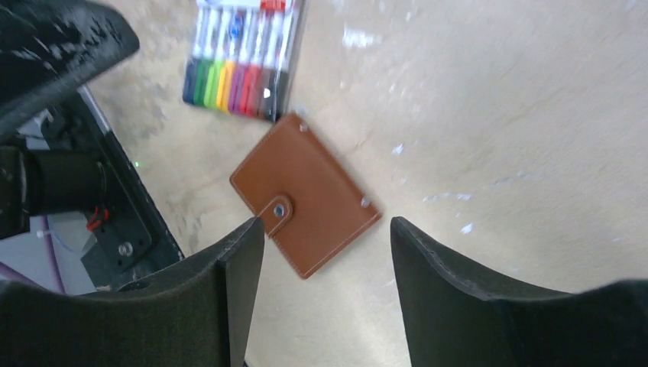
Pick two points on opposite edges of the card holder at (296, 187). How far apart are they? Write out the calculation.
Physical span ≈ 10.3 cm
Edge pixels: (257, 144), (343, 248)
Apparent span = √((343 - 257)² + (248 - 144)²) = 135 px
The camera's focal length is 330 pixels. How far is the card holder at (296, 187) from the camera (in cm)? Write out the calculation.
Depth = focal length × physical span / apparent span = 330 × 10.3 / 135 = 25.2 cm
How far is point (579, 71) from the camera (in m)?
0.192
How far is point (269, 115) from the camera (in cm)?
25.5
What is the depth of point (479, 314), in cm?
6.2
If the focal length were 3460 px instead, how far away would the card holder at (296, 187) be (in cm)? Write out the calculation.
Depth = focal length × physical span / apparent span = 3460 × 10.3 / 135 = 264.0 cm
